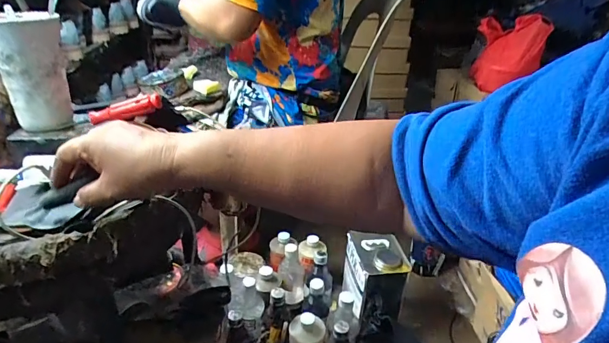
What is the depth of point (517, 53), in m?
0.990
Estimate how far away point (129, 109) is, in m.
0.514
